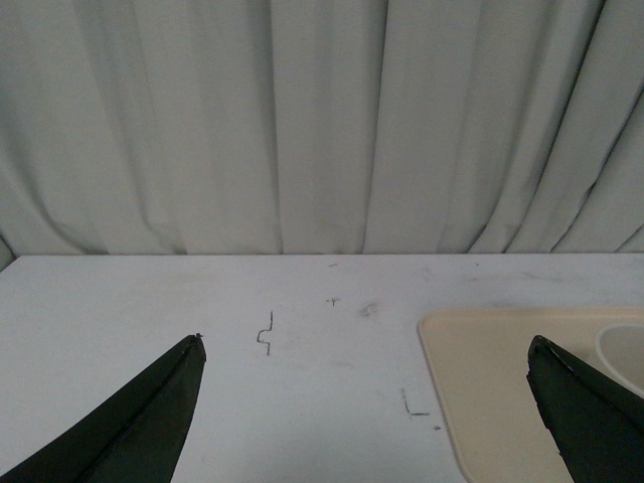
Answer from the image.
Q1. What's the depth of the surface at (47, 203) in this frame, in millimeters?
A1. 556 mm

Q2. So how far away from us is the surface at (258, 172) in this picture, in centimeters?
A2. 51.3 cm

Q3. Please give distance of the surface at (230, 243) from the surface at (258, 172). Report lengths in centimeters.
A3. 12.8 cm

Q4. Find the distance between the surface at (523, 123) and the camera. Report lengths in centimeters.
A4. 47.3 cm

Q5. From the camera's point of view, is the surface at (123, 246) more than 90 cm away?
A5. no

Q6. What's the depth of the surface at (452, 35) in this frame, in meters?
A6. 0.413 m

